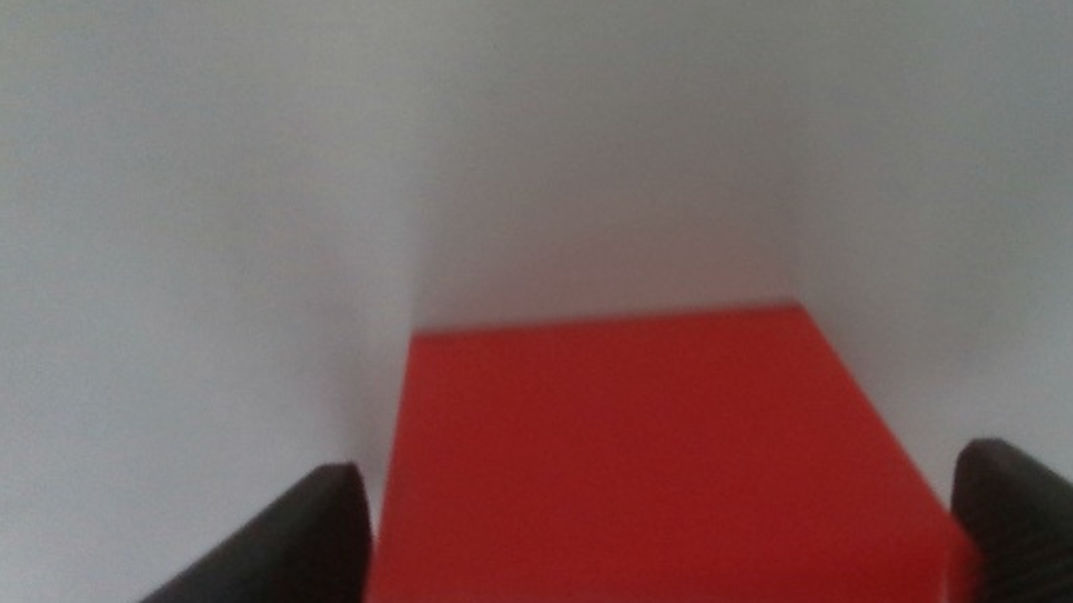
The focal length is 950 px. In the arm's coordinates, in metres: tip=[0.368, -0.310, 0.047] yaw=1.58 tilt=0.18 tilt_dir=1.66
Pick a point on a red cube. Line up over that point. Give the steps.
Red cube: pixel (650, 485)
Where the gripper would land: (679, 518)
Offset right in the picture ~ -0.006 m
Offset up in the picture ~ 0.014 m
Picture right, in the arm's axes = (cos(yaw), sin(yaw)) = (cos(1.58), sin(1.58)) = (-0.009, 1.000)
Picture up, in the arm's axes = (-sin(yaw), cos(yaw)) = (-1.000, -0.009)
Move = offset right * picture right + offset up * picture up = -0.006 * (-0.009, 1.000) + 0.014 * (-1.000, -0.009) = (-0.014, -0.006) m
Goal = tip + move = (0.368, -0.310) + (-0.014, -0.006) = (0.354, -0.316) m
Length of the move = sqrt((-0.014)**2 + (-0.006)**2) = 0.015 m
Lined up before the move (within 0.02 m)? 0.015 < 0.02, so yes
